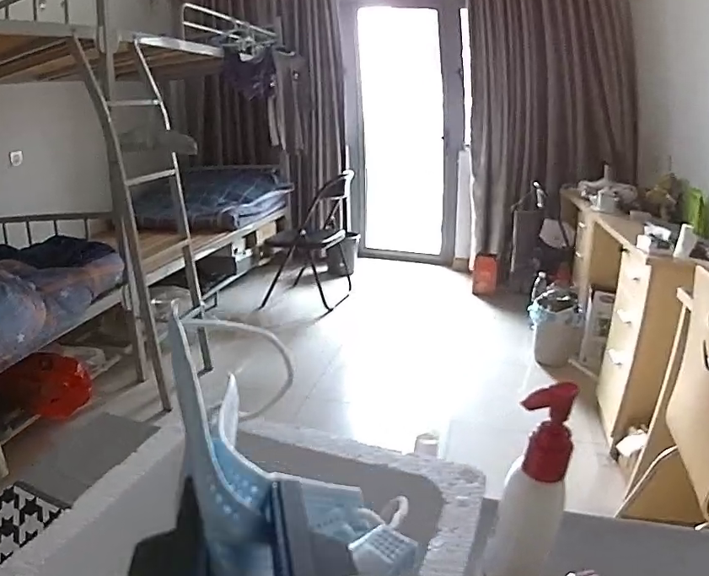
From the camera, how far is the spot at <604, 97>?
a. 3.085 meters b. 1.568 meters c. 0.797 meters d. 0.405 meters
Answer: a. 3.085 meters
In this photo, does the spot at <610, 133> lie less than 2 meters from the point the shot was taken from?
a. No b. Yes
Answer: a. No
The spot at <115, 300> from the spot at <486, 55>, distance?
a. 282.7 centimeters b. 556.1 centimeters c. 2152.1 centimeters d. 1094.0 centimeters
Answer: a. 282.7 centimeters
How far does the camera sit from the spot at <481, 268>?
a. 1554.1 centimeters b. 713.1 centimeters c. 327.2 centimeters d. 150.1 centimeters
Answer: c. 327.2 centimeters
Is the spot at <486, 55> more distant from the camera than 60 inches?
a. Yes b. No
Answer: a. Yes
